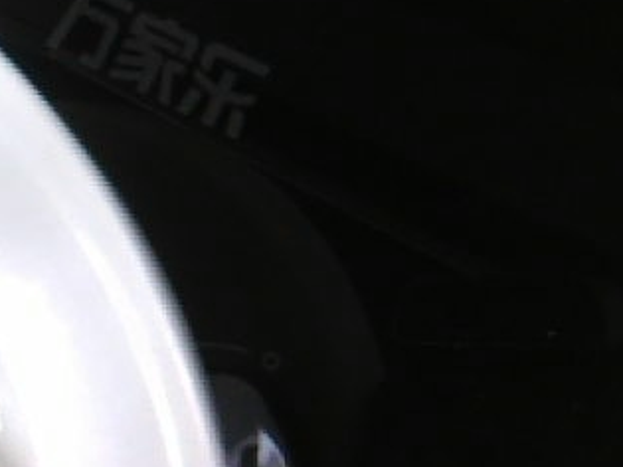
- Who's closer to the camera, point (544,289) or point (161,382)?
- point (161,382)
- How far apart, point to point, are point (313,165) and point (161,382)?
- 0.073 m
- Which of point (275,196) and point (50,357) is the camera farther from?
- point (275,196)
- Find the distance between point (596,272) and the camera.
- 0.169 m
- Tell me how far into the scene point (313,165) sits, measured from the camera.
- 0.182 m
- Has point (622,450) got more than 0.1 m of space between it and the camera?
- yep
